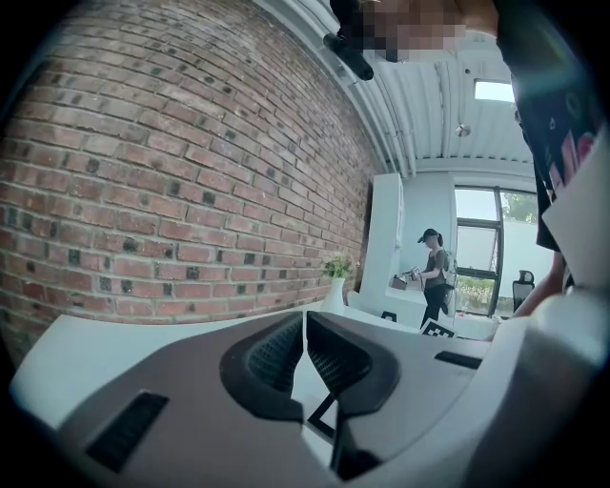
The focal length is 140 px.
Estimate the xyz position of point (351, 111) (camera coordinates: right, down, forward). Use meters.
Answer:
(0.451, -1.279, 1.082)

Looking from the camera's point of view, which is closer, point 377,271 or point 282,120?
point 282,120

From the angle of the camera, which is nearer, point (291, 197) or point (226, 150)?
point (226, 150)

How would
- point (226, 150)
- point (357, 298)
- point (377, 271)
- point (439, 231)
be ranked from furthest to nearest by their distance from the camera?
point (439, 231) → point (377, 271) → point (357, 298) → point (226, 150)

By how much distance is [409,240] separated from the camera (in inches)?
81.86

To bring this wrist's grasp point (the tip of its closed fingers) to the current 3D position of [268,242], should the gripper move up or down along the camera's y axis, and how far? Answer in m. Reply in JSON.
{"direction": "up", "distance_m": 0.052}

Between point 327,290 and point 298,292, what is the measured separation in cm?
31.0

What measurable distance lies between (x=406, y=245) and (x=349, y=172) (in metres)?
1.769

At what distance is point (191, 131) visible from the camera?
12.37 inches

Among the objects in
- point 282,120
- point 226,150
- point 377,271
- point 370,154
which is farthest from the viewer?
point 370,154

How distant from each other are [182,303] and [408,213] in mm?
2863

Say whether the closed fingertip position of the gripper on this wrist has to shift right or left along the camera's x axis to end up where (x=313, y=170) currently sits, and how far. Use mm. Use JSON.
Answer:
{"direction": "right", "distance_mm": 38}

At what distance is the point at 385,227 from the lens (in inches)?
50.07

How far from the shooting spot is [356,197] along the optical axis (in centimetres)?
123.1

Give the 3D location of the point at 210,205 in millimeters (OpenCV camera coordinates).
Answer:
(-302, -117, 406)

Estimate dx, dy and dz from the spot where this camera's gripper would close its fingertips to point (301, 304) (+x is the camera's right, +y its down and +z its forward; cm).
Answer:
(-2.6, 30.8, 68.4)

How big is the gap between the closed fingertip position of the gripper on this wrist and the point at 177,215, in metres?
0.459

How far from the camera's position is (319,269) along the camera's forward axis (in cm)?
89.2

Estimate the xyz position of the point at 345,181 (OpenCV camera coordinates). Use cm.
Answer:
(31.4, -47.0, 104.8)

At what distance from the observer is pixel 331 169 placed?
890 mm

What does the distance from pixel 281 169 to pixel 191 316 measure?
67.5 centimetres

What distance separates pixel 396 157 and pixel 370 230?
1.368m

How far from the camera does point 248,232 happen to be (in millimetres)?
518

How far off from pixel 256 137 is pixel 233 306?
2.190 ft

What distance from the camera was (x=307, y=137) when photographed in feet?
2.279

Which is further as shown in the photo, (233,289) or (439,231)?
(439,231)

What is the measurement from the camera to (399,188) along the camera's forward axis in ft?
4.117
